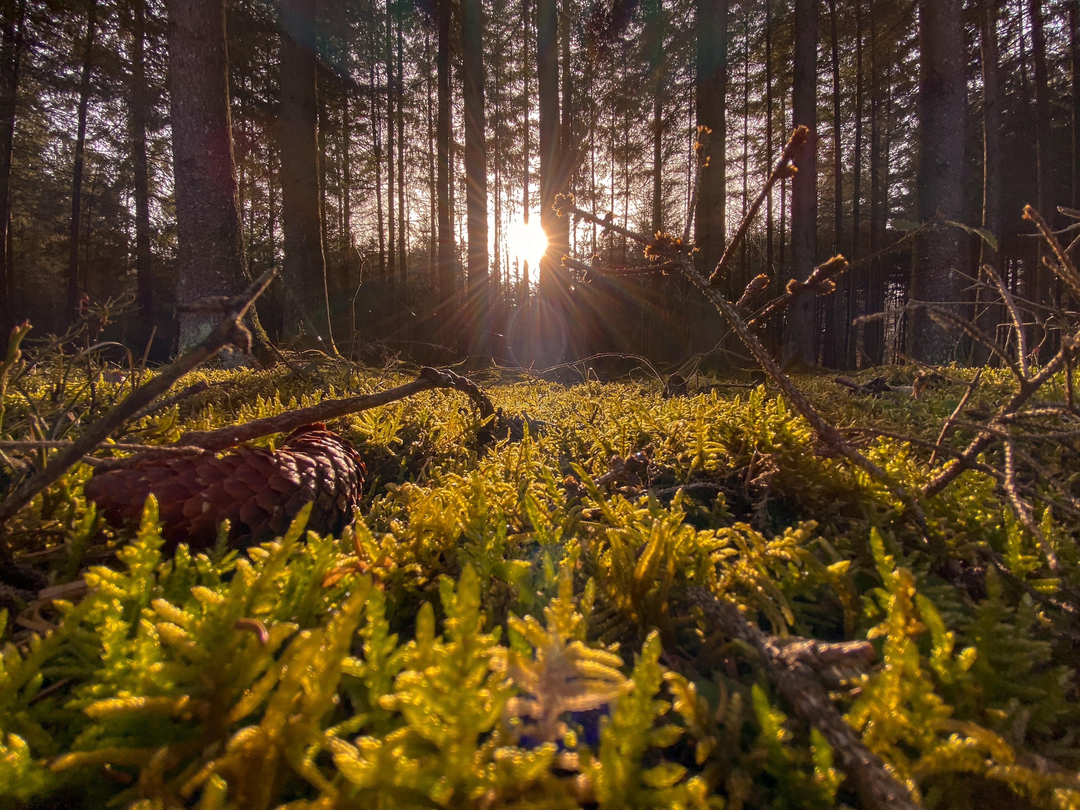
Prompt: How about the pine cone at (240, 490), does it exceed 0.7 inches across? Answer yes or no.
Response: yes

